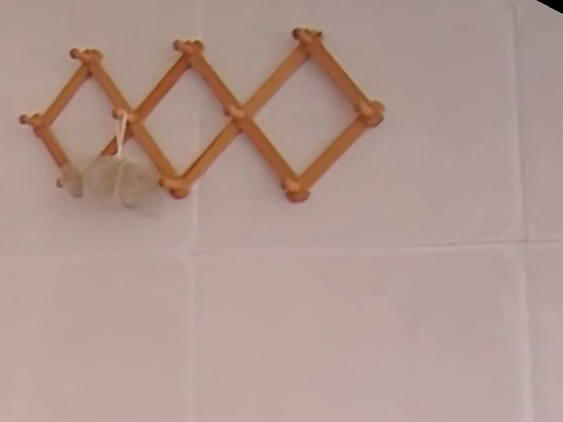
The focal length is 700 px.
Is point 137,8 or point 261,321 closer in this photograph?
point 261,321

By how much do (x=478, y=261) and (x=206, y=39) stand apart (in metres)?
0.53

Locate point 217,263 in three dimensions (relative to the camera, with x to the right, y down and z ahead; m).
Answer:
(-0.095, 0.077, 1.032)

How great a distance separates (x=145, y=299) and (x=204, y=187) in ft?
0.62

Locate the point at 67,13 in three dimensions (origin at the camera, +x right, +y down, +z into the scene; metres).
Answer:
(-0.356, -0.329, 1.163)

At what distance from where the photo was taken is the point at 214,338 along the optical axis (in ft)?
3.34

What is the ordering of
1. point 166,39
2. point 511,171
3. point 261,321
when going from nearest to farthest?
point 511,171
point 261,321
point 166,39

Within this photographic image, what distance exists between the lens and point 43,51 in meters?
1.16

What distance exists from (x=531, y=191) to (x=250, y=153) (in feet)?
1.30

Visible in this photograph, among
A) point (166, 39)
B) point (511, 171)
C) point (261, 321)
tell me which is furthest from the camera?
point (166, 39)

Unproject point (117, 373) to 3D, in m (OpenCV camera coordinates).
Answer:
(-0.244, 0.242, 1.044)

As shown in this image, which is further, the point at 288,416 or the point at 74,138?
the point at 74,138

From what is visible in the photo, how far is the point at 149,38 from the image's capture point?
1.12m

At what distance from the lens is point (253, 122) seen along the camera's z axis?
100.6cm

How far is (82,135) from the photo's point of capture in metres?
1.14

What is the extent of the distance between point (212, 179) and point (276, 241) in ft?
0.44

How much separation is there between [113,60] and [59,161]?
0.19 m

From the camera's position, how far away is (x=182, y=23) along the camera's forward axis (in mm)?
1106

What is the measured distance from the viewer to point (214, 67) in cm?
106.4

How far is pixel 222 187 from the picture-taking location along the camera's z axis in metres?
1.04

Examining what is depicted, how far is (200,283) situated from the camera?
1033 millimetres

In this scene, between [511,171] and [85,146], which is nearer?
[511,171]

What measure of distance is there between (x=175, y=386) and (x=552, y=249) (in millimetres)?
555
